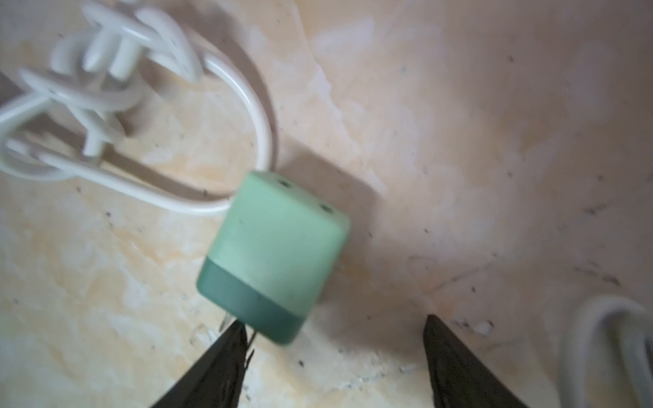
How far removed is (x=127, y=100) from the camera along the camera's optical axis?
0.093 metres

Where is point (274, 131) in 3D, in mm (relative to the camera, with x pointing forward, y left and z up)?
(101, 22, 29)

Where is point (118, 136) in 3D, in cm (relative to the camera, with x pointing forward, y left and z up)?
(10.5, 9.1, 2.8)

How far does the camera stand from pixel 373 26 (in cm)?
9.0

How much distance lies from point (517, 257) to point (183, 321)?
0.150 m

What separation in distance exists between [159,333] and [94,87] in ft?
0.348

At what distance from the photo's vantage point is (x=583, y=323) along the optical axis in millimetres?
87

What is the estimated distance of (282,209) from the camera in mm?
73

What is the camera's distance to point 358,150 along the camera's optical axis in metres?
0.095

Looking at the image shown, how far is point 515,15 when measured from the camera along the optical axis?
81 millimetres

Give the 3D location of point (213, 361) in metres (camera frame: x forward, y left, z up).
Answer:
(0.072, 0.034, -0.044)

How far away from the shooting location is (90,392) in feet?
0.430

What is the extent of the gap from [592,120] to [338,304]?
4.52 inches

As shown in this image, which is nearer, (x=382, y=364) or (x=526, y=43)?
(x=526, y=43)

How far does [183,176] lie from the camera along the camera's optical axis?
110mm

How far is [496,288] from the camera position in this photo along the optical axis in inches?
3.59

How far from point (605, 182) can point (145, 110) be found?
189 millimetres

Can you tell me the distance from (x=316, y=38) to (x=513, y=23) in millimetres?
73

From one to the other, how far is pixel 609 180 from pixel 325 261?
0.345ft

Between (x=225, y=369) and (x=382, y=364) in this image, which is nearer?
(x=225, y=369)
